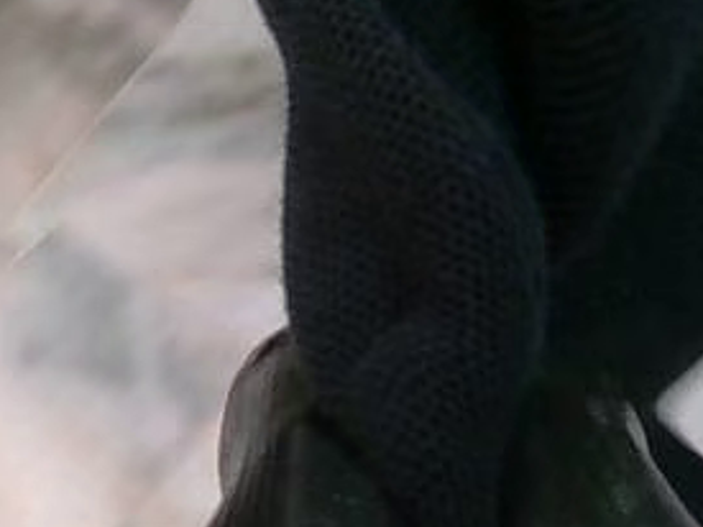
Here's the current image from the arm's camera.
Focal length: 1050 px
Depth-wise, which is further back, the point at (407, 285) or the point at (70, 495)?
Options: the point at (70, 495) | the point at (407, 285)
the point at (70, 495)
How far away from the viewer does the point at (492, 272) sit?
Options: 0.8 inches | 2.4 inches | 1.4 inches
2.4 inches
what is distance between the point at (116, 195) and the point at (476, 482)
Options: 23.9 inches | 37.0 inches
37.0 inches
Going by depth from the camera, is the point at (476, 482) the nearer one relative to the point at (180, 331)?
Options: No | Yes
Yes
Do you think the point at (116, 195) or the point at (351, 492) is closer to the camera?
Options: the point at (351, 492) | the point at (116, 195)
the point at (351, 492)
